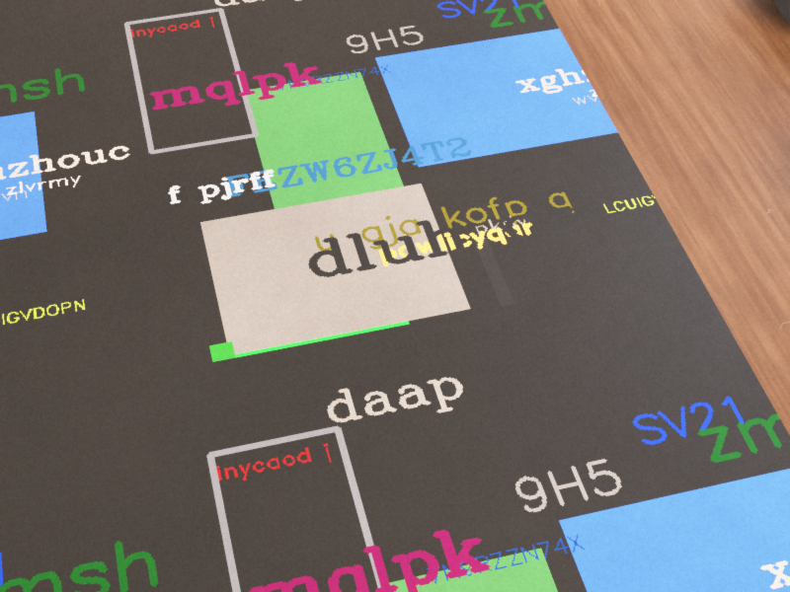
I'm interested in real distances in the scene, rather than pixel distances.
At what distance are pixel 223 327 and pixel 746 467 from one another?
0.352 feet

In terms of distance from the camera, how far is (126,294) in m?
0.272

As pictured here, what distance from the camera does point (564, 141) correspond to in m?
0.305

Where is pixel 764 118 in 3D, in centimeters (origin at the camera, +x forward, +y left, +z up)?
(36.2, -10.4, 5.0)

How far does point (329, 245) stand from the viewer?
0.924 ft

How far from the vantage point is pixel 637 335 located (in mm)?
264

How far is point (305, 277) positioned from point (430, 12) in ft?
0.327

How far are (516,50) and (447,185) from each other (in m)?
0.054

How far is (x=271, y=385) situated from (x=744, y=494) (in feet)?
0.305

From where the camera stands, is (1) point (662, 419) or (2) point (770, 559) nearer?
(2) point (770, 559)

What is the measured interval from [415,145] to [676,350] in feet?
0.269

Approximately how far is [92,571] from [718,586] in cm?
11.0

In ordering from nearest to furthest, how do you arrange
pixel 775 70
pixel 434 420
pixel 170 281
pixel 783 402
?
pixel 434 420, pixel 170 281, pixel 783 402, pixel 775 70

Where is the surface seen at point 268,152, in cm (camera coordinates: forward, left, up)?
(30.2, 3.0, 3.4)

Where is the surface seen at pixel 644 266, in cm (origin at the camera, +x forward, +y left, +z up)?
(27.7, -5.4, 0.6)

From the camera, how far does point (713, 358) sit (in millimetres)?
260

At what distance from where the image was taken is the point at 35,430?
0.814ft

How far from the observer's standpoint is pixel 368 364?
0.850 ft

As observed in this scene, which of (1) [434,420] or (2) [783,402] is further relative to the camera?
(2) [783,402]

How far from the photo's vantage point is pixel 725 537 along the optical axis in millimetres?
232

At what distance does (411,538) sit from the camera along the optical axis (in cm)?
23.2

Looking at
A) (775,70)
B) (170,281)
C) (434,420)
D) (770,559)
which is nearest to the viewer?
(770,559)
